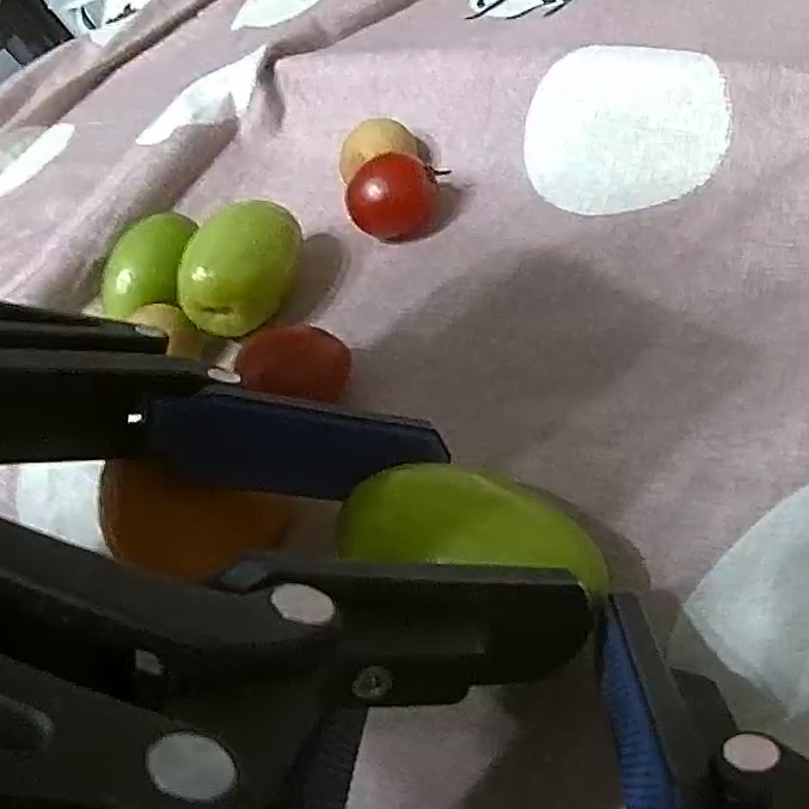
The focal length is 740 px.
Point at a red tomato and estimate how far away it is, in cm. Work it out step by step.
Position in the image: (391, 195)
Edge pixels: (372, 236), (412, 157)
Size in the image = sqrt((412 - 372)^2 + (236 - 157)^2) = 89 px
Actual size: about 2.8 cm
Distance from the camera = focal length * actual size / size in the image = 740 * 2.8 / 89 = 23.3 cm
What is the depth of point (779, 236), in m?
0.182
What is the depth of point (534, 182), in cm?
23.4
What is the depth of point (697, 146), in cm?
21.4
